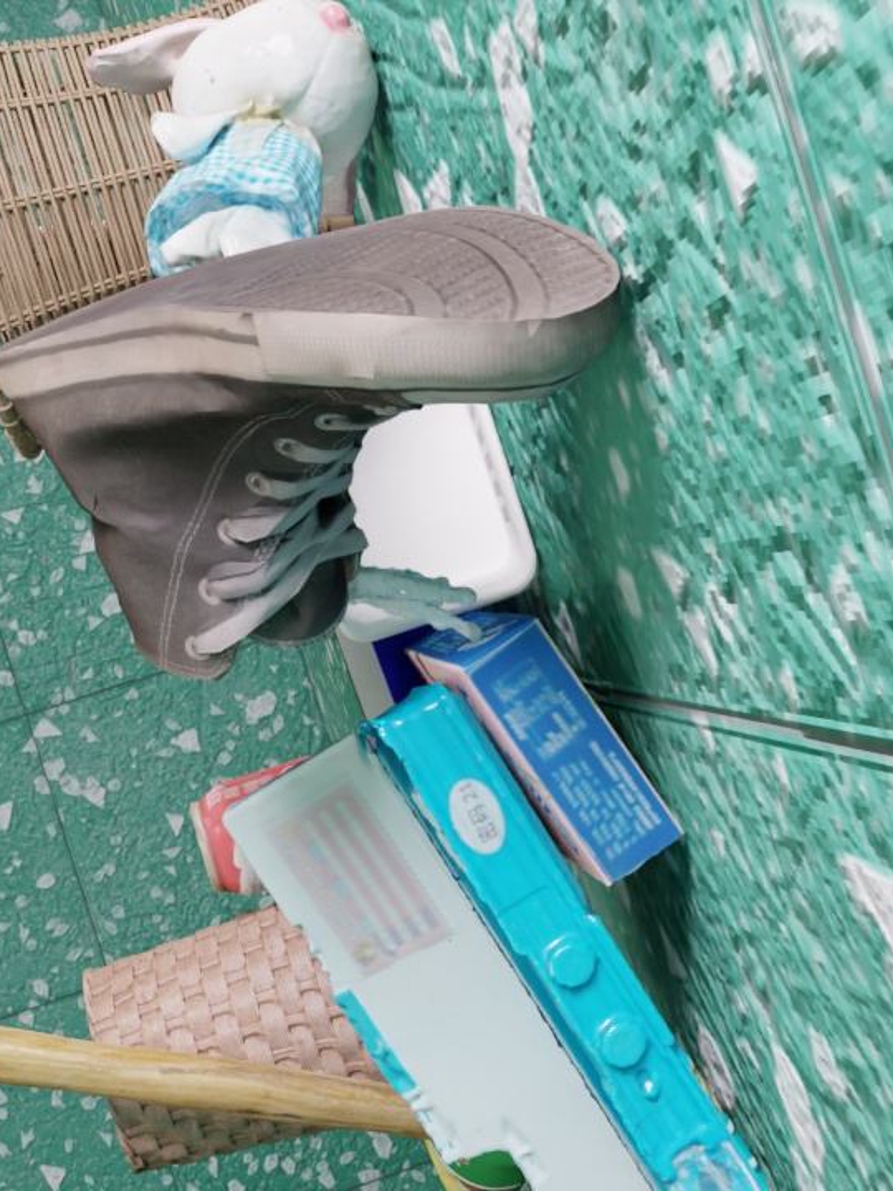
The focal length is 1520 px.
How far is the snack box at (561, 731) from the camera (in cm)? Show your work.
Edge pixels: (469, 615), (652, 858)
Physical size ≈ 11.1 cm
Apparent size = √((652 - 469)² + (858 - 615)²) = 304 px
Depth = focal length × physical size / apparent size = 1520 × 11.1 / 304 = 55.5 cm
